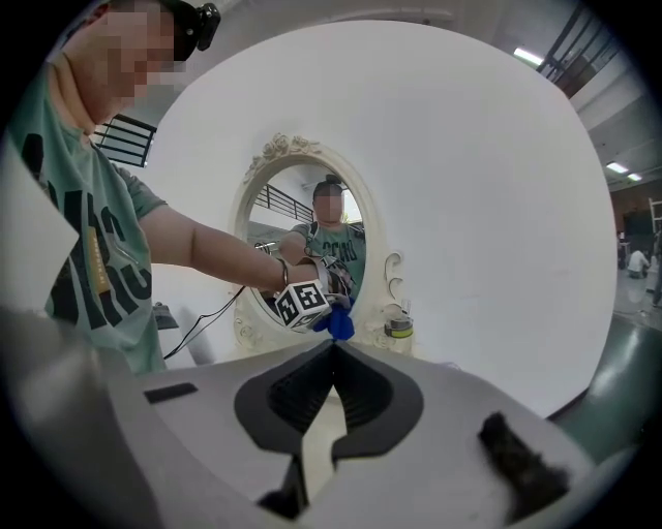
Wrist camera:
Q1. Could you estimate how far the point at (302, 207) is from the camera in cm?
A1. approx. 49.1 cm

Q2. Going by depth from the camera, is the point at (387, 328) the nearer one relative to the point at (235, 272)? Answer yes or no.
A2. no

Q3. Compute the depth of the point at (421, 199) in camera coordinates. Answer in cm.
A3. approx. 34.1 cm

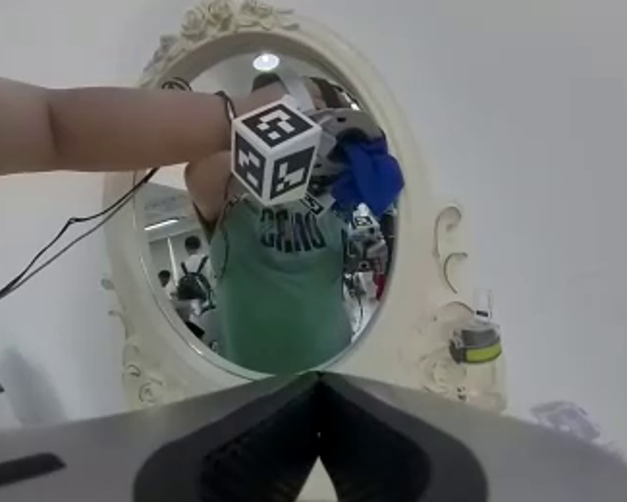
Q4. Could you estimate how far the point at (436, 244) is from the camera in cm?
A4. approx. 36.8 cm

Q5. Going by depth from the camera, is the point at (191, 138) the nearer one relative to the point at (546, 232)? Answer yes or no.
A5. yes

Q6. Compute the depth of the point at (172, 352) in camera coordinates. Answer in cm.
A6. approx. 45.9 cm

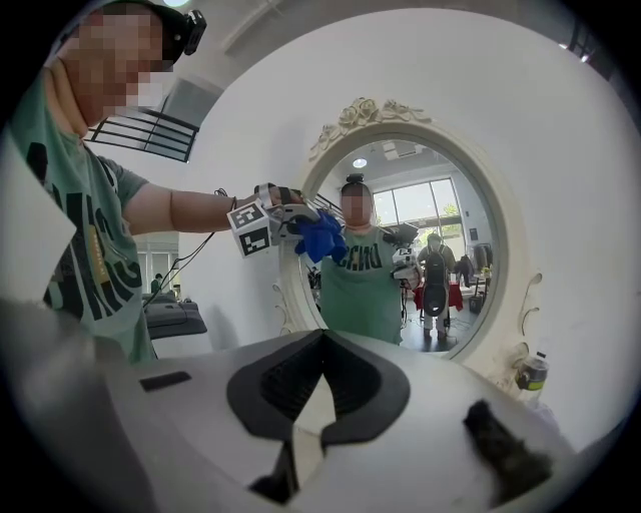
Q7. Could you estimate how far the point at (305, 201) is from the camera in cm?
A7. approx. 31.7 cm

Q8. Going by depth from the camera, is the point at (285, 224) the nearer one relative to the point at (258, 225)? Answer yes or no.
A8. no

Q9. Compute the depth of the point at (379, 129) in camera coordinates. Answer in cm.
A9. approx. 27.9 cm

